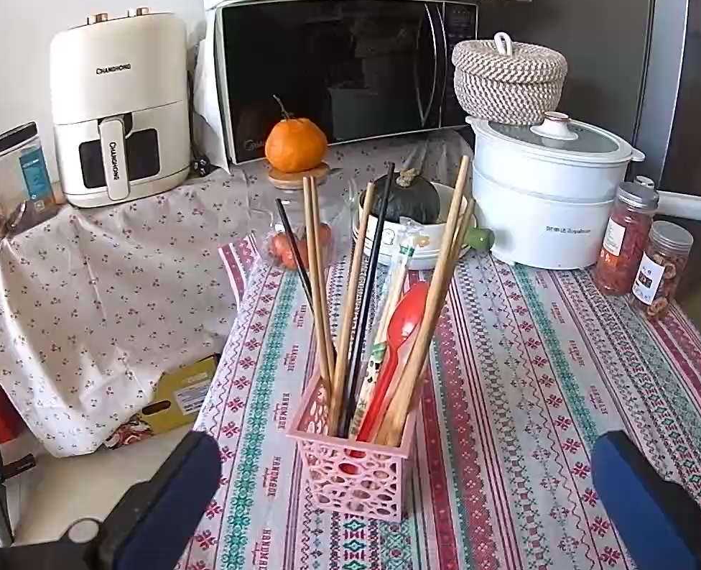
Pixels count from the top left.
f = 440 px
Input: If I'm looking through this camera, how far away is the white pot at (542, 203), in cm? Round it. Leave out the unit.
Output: 51
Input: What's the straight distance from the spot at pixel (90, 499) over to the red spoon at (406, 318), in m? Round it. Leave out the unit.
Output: 0.72
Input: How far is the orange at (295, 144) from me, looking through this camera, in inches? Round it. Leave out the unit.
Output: 21
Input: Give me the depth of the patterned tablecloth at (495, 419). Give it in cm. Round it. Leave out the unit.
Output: 38
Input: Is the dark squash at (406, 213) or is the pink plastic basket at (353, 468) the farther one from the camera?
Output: dark squash
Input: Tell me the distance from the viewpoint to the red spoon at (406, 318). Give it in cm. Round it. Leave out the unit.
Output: 26
